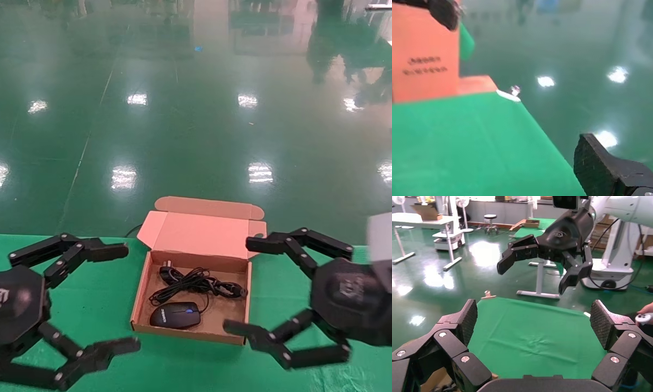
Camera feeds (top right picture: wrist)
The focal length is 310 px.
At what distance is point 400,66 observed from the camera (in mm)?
1607

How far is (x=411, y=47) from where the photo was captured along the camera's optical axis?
61.94 inches

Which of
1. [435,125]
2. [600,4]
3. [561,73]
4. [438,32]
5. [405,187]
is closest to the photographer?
[405,187]

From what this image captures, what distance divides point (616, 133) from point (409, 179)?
1.43 metres

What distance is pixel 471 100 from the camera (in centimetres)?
91.0

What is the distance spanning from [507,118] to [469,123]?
4.33 inches

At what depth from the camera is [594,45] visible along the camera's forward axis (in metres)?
2.87

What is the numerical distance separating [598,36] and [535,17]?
689 millimetres

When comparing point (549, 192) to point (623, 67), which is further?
point (623, 67)

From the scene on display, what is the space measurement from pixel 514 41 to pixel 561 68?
22.57 inches

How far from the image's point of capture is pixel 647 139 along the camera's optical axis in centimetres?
182.3

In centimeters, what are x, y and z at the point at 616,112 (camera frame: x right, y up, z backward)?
(55.2, -9.4, -201.7)

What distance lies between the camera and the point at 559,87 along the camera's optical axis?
2191 millimetres

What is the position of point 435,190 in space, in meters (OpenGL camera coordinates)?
(-0.179, -0.191, -0.602)

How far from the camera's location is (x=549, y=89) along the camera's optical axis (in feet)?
7.10

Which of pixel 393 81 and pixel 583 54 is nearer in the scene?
pixel 393 81

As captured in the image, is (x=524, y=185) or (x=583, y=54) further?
(x=583, y=54)

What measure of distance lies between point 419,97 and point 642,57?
1.86 m

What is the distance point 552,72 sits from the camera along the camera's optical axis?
7.755 ft

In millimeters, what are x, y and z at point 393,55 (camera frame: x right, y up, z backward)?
(-685, 231, -1560)

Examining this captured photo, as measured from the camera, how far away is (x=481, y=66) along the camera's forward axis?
2339 mm

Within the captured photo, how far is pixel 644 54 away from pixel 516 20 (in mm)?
1218

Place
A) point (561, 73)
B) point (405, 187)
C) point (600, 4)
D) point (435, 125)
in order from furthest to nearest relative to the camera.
point (600, 4) > point (561, 73) > point (435, 125) > point (405, 187)
